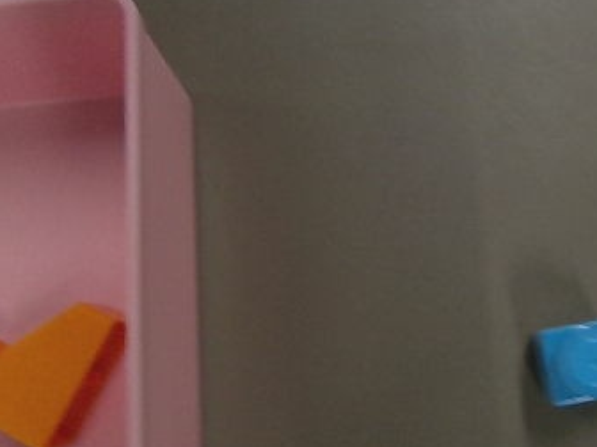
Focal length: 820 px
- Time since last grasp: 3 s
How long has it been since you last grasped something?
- It has been 3 seconds since my last grasp.
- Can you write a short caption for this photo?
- Toy blocks in and around a pink container on a grey surface.
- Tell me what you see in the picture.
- I see part of a pink container with an orange block in it, and a blue block on the grey surface to its right.
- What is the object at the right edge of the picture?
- It is a small blue block, partly cut off by the edge of the picture.
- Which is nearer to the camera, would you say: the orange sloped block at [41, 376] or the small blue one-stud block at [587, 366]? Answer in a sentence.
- The small blue one-stud block sits closer.
